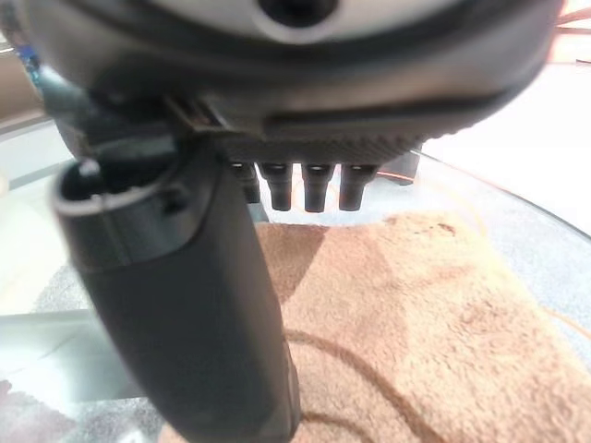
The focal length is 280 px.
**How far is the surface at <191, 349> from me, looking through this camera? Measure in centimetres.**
That's 6.0 cm.

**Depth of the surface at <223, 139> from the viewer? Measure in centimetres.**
The depth is 6.2 cm.

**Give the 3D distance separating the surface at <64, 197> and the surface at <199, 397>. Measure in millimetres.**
The distance is about 53 mm.

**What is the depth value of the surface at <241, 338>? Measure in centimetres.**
It's about 6.6 cm away.

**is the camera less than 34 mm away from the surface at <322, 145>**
No.

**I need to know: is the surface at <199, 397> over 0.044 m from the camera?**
Yes.

